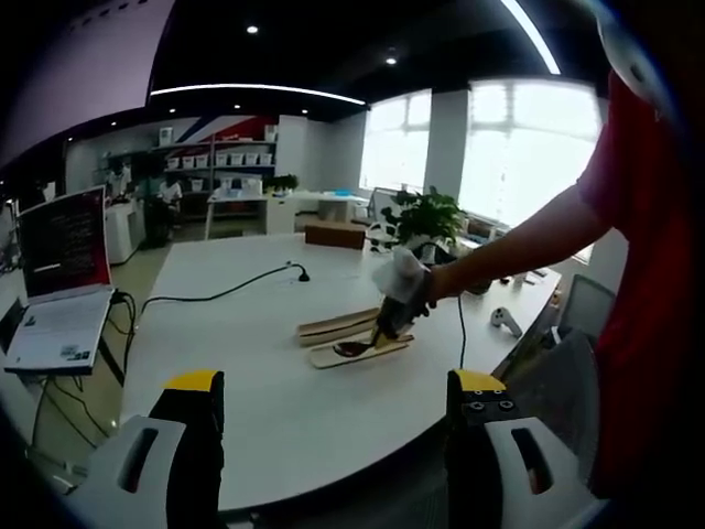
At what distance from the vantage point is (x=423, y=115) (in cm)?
307.9

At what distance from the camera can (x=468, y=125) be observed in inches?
91.77

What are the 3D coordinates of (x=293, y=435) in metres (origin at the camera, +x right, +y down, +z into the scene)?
(-0.078, 0.257, 0.280)

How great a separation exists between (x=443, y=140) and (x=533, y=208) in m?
1.62

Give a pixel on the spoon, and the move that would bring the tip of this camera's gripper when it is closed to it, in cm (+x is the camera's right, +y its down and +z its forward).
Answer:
(353, 348), offset (1.8, 10.4, 29.5)

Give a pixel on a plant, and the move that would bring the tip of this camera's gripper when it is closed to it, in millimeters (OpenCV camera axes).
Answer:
(424, 220), offset (393, -272, 953)

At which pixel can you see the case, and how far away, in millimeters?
(336,327), 538 millimeters

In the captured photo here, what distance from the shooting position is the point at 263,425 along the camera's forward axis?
287 millimetres

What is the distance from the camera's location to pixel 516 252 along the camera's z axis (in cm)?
26.5

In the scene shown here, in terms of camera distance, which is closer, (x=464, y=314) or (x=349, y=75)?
(x=464, y=314)

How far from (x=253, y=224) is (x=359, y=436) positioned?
4748 mm

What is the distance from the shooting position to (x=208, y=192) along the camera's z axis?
488.1cm

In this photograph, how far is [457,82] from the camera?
2251 millimetres

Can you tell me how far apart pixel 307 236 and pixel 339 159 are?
5.05 meters

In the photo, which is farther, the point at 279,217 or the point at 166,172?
the point at 166,172

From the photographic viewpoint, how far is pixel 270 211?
3120 millimetres

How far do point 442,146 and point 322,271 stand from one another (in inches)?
116.90

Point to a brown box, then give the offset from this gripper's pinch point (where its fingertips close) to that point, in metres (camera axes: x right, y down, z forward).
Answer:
(336,234), offset (-0.038, -0.210, 1.026)

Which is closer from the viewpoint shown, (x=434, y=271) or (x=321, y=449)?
(x=321, y=449)

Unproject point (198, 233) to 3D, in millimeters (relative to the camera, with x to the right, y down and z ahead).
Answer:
(-2862, -655, 3911)

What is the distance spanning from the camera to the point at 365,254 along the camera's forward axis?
1.11 m

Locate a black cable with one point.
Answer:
(220, 292)

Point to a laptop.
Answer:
(61,277)
